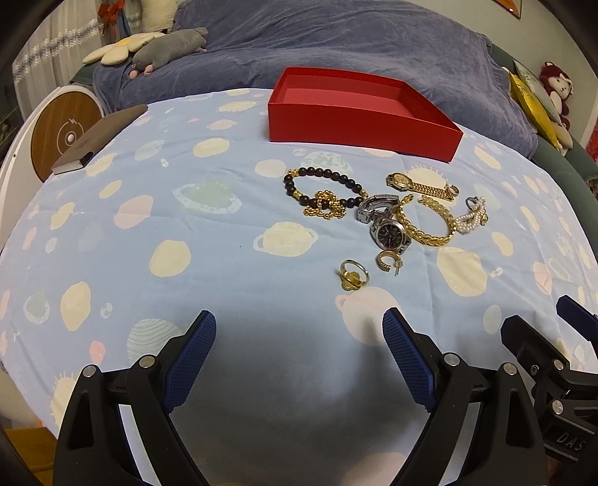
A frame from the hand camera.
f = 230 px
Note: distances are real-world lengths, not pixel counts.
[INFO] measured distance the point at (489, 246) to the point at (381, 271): 13.5 cm
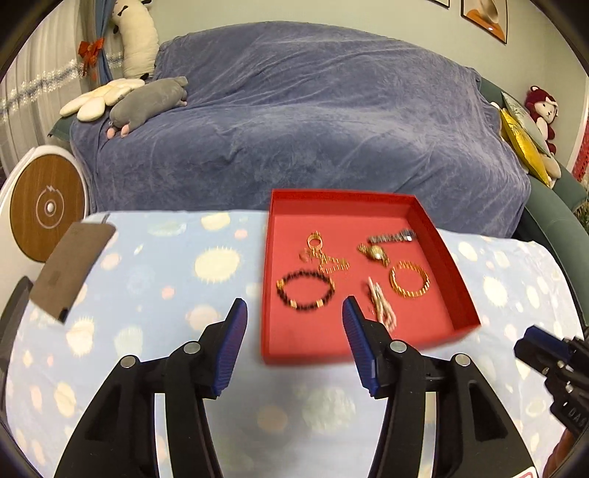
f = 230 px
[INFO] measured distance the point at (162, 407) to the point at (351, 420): 19.3 cm
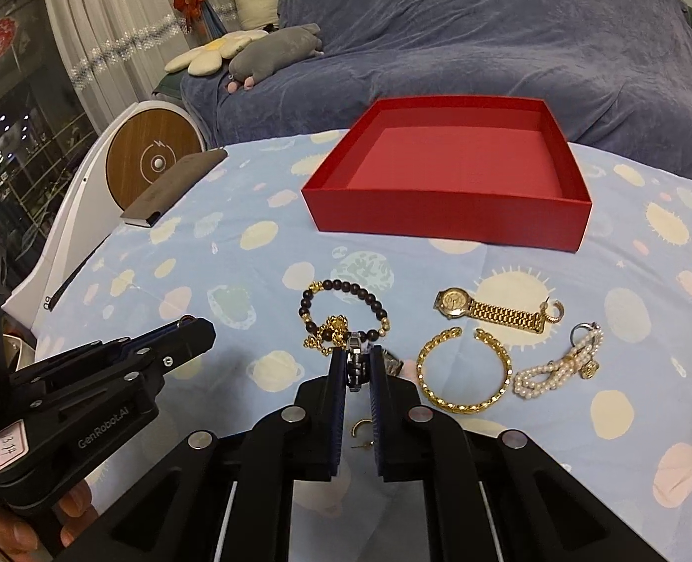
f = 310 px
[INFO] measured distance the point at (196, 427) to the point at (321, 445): 17.3 cm
